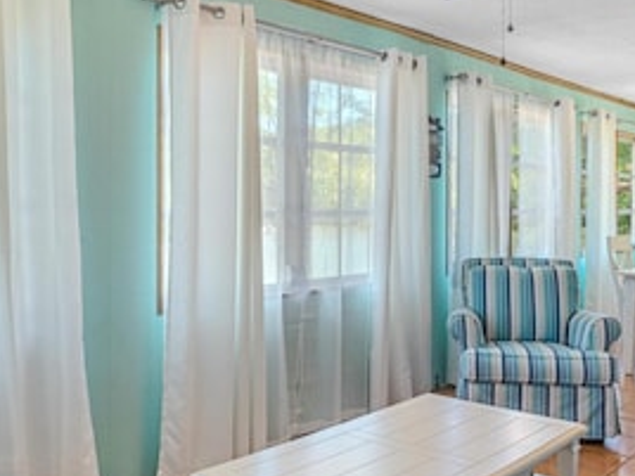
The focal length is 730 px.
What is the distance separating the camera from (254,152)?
321 cm

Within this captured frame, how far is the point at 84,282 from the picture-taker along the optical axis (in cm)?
281

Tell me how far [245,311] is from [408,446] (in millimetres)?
1166

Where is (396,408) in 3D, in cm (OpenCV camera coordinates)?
(29, 62, 270)

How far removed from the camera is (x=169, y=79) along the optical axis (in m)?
3.02

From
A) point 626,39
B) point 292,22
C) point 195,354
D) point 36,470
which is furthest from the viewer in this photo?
point 626,39

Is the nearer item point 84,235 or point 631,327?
point 84,235

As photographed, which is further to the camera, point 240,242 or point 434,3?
point 434,3

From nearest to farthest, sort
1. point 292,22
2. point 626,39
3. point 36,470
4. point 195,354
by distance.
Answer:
point 36,470, point 195,354, point 292,22, point 626,39

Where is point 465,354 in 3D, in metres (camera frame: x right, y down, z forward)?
(0.74, 0.58, 3.68)

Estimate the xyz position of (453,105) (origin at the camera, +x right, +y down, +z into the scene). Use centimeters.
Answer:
(88, -86, 470)

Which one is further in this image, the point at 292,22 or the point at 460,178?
the point at 460,178

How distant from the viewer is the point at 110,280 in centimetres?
290

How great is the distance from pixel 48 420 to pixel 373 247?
6.53ft

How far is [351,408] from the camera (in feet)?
13.0

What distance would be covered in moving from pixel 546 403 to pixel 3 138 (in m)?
2.73

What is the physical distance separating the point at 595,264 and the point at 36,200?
5302 mm

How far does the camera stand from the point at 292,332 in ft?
11.9

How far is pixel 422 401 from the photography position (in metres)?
2.79

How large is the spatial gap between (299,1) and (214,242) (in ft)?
4.58

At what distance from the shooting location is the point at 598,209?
256 inches

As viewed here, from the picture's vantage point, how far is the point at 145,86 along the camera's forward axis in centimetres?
301

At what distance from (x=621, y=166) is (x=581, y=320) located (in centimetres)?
396
